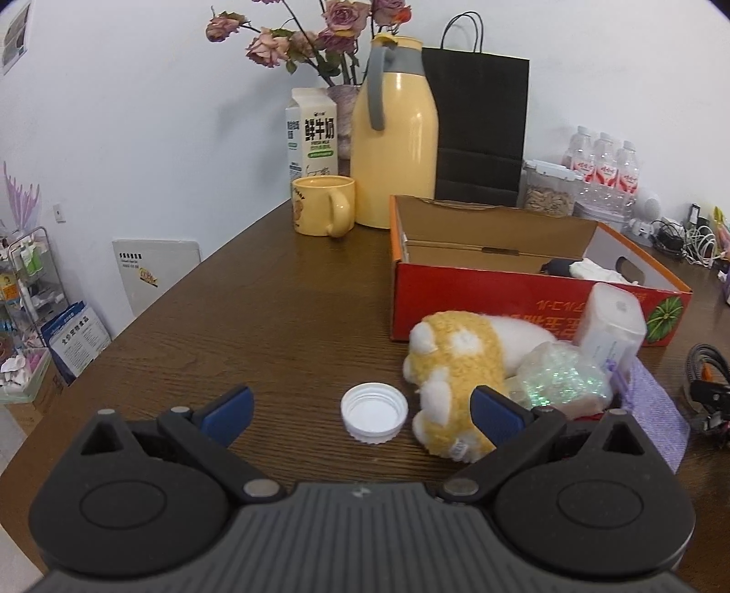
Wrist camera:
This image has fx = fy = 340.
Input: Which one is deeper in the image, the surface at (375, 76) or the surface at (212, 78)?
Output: The surface at (212, 78).
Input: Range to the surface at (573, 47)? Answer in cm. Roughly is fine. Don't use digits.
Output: Forty-seven centimetres.
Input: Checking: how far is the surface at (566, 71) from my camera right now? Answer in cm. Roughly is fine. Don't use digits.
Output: Fifty centimetres.
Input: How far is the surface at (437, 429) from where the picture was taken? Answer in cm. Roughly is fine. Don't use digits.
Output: Sixteen centimetres.
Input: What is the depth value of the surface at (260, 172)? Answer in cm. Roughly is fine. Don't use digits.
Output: Seventy-seven centimetres.
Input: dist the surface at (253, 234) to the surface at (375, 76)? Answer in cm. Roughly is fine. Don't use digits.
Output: Thirty centimetres.
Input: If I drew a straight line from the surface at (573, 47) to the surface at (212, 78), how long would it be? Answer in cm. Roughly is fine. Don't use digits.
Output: Eighty-five centimetres.
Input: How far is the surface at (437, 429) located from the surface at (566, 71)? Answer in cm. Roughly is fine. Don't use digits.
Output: Seventy-seven centimetres.
